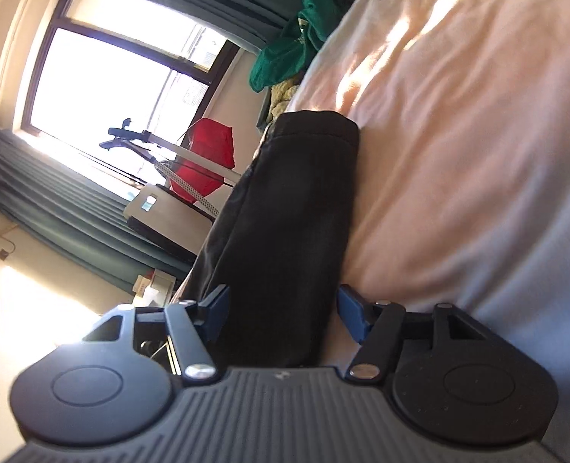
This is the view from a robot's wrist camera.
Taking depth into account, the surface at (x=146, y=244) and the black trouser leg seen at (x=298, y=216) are 72.7 inches apart.
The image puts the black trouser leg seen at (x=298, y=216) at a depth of 6.4 inches.
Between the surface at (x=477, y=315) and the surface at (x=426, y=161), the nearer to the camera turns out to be the surface at (x=477, y=315).
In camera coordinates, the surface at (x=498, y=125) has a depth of 3.9 inches.
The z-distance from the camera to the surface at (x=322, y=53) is 13.4 inches.
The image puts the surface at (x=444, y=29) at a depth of 6.1 inches.
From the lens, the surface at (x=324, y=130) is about 7.6 inches away.
